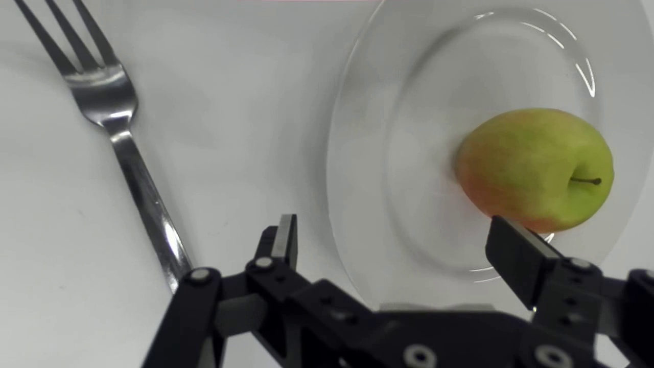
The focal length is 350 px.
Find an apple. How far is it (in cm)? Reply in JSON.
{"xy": [534, 159], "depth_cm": 17.6}
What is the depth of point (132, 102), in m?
0.166
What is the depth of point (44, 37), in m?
0.151
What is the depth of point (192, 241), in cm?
19.2
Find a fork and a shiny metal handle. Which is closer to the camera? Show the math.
Fork: at (100, 86), depth ≈ 16.1 cm
Shiny metal handle: at (162, 233), depth ≈ 18.3 cm
Depths: 16.1 < 18.3
Answer: fork
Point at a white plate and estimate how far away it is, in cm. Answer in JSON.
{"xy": [460, 60], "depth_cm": 21.5}
